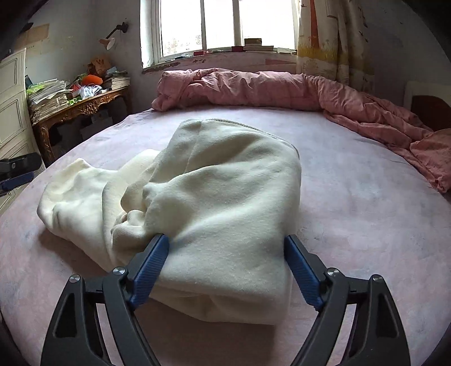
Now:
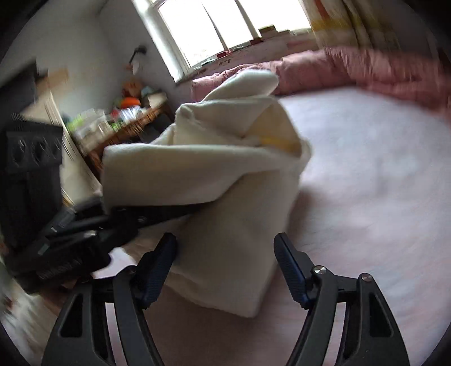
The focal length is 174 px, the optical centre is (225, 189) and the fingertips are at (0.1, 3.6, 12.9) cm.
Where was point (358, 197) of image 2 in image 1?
[334, 212]
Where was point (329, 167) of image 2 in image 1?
[305, 183]
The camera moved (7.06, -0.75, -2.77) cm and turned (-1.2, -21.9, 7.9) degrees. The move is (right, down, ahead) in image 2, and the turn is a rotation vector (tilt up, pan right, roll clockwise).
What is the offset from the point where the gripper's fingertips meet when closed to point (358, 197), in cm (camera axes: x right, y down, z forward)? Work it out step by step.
Match in image 1: (334, 212)
Lens distortion: large, but it mostly cancels out here
With the camera's turn undone = (334, 212) rotated by (1.2, 21.9, -7.9) degrees = (467, 190)
Shift in x = 467 − 358 = 109 px
Pixels from centre = 467 − 225 = 242 px
Depth = (focal length × move right − pixels from centre × move ahead) ÷ shift = (174 × 7.06 − 242 × (-2.77)) ÷ 109 = (1228.44 − (-670.34)) ÷ 109 = 1898.78 ÷ 109 = 17.4 cm
Right of the camera ≈ 17.1 cm
Down from the camera ≈ 1.0 cm
Offset = (right, down, depth) − fingertips = (17.1, 1.0, 17.4) − (0.1, 3.6, 12.9) = (17.0, -2.6, 4.5) cm
Between the fingers? no
